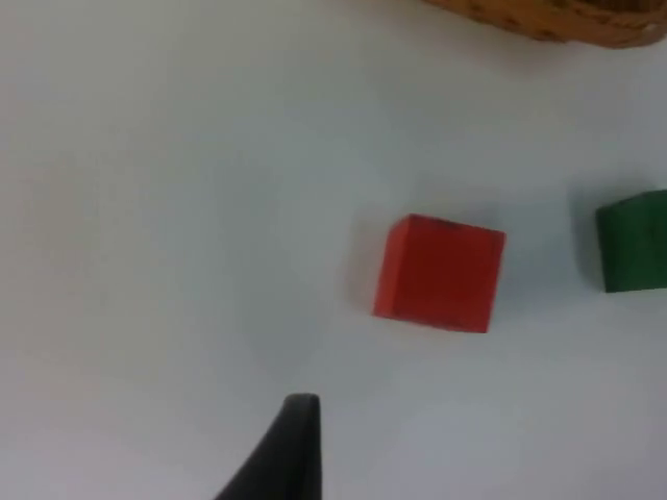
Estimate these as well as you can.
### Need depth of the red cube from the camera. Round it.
12 inches

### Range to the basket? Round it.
12 inches

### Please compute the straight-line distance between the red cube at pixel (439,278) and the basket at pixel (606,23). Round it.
6 inches

